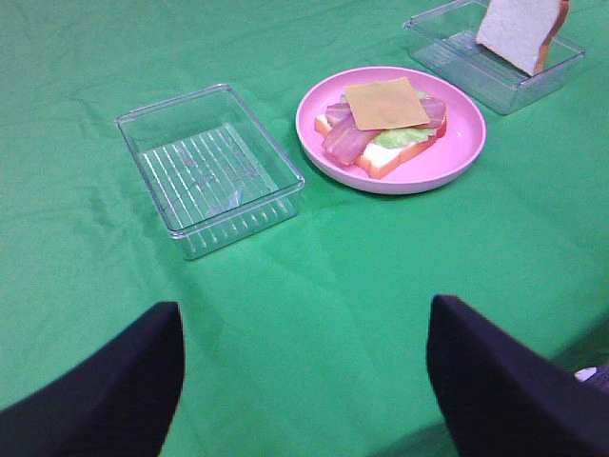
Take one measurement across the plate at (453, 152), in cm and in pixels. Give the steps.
Physical span ≈ 20.7 cm
Edges: (297, 130), (485, 130)
Span in the image = 485 − 297 = 188 px
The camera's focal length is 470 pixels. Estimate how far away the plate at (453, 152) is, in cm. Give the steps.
Distance from the camera = focal length × physical span / span in the image = 470 × 20.7 / 188 = 51.8 cm
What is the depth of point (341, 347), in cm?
38.2
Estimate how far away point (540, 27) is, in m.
0.60
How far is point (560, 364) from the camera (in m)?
0.39
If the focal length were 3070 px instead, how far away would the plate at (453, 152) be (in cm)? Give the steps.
Distance from the camera = focal length × physical span / span in the image = 3070 × 20.7 / 188 = 338.0 cm
